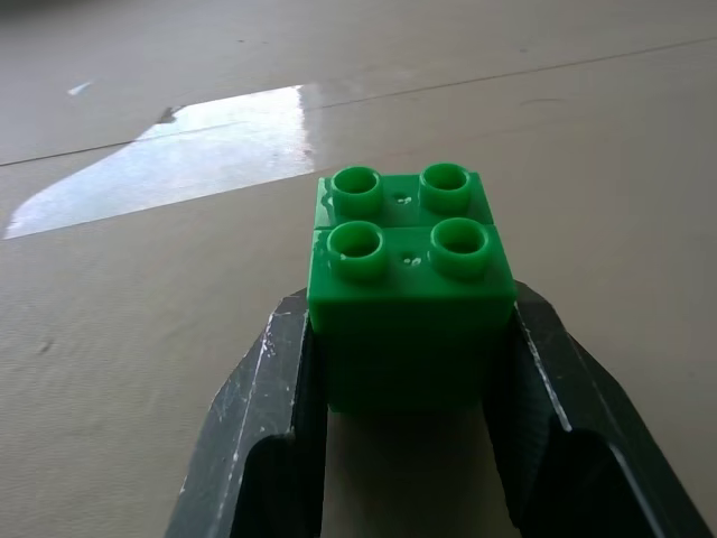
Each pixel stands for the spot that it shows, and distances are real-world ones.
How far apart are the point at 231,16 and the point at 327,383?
23.0 cm

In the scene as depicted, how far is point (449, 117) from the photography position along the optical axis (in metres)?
0.165

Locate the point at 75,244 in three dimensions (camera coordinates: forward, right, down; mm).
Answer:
(127, -82, -7)

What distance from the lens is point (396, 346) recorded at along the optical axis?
2.98 inches

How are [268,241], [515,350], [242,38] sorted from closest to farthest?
1. [515,350]
2. [268,241]
3. [242,38]

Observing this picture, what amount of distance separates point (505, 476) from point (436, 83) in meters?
0.158

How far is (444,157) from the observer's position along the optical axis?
0.149m

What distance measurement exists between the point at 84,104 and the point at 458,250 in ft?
0.586

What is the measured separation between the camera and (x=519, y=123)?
161 mm

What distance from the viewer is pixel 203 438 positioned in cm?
6.4

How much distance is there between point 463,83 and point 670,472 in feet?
0.532

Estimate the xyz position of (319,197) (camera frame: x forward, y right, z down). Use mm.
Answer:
(91, -8, -15)

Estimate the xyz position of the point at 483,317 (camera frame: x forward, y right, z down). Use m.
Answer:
(0.071, 0.020, 0.008)

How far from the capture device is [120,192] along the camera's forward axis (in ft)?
0.467

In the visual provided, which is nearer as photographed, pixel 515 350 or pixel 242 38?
pixel 515 350

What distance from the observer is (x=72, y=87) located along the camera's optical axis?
190 mm

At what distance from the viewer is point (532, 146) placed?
0.152 m

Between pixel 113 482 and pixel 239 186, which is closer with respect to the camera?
pixel 113 482

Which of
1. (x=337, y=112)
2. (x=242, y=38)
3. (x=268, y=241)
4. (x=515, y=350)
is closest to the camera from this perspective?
(x=515, y=350)

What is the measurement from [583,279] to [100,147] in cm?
16.4

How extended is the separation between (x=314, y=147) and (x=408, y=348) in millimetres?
100

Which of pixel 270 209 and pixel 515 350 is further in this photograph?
pixel 270 209

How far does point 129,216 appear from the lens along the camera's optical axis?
134 mm
